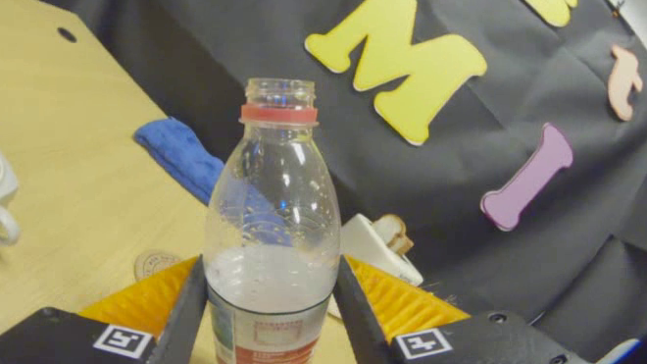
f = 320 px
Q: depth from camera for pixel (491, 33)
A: 25.8 in
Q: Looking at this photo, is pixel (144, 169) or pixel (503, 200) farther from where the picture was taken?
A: Pixel (503, 200)
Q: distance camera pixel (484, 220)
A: 26.9 in
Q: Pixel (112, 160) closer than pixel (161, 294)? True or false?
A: False
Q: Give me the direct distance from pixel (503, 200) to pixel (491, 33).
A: 18.7 in
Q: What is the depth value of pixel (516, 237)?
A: 26.7 in
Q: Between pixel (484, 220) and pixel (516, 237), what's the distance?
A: 4.7 in
